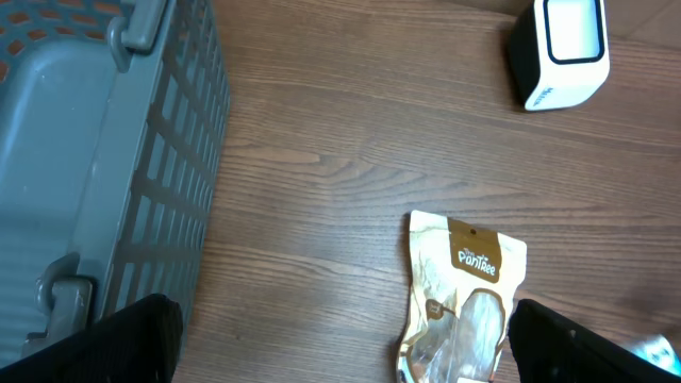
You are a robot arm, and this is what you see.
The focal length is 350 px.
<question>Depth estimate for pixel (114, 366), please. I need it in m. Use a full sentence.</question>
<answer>Seen from the camera, pixel (114, 366) lies at a depth of 0.073 metres.</answer>
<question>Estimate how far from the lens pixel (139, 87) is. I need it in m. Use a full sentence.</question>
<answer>The camera sees pixel (139, 87) at a depth of 0.160 metres.</answer>
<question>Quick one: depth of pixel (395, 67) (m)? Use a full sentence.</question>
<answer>Pixel (395, 67) has a depth from the camera of 0.449 metres.</answer>
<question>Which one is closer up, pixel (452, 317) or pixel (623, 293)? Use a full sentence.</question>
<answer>In the comparison between pixel (452, 317) and pixel (623, 293), the closer to the camera is pixel (452, 317).</answer>
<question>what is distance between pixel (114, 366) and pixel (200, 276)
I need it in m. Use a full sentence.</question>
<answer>The distance of pixel (114, 366) from pixel (200, 276) is about 0.327 metres.</answer>
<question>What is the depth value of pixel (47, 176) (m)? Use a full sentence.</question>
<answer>The depth of pixel (47, 176) is 0.370 metres.</answer>
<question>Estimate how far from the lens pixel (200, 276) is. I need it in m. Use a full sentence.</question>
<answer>The depth of pixel (200, 276) is 0.377 metres.</answer>
